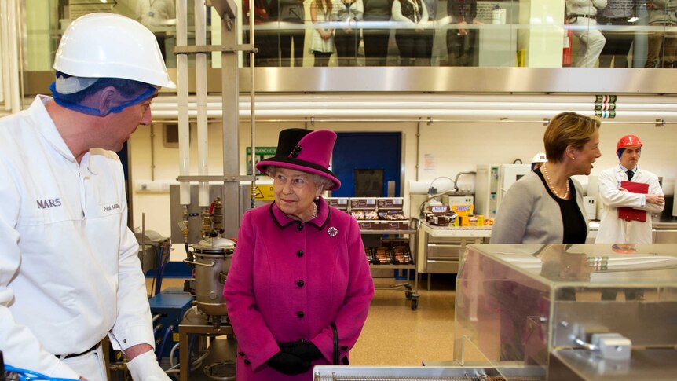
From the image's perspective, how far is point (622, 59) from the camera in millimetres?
4938

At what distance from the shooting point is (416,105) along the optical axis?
4.48 metres

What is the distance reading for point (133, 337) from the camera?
3.74 ft

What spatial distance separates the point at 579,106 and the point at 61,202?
195 inches

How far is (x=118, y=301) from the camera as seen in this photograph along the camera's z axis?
1198mm

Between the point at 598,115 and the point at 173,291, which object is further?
the point at 598,115

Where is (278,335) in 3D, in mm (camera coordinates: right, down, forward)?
(-216, 524, 1427)

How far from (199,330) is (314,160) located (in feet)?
4.17

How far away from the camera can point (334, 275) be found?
4.72 feet

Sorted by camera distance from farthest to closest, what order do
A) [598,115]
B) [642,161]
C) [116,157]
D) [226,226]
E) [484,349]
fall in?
[642,161] > [598,115] > [226,226] > [116,157] > [484,349]

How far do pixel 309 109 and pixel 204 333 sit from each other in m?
2.87

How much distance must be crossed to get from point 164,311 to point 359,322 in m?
1.58

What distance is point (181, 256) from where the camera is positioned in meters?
5.77

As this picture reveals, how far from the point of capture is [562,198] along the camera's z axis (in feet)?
5.66

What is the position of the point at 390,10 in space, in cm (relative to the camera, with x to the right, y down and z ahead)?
(67, -229, 504)

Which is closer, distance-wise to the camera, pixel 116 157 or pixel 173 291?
pixel 116 157

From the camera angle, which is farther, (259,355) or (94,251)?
(259,355)

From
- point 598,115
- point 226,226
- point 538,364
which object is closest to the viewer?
point 538,364

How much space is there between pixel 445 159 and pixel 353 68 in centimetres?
185

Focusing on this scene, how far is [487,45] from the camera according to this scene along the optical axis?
193 inches

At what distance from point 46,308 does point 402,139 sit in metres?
4.88

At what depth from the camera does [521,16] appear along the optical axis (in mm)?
4938

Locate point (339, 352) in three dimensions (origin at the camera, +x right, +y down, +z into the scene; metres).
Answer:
(0.00, 0.57, 1.39)
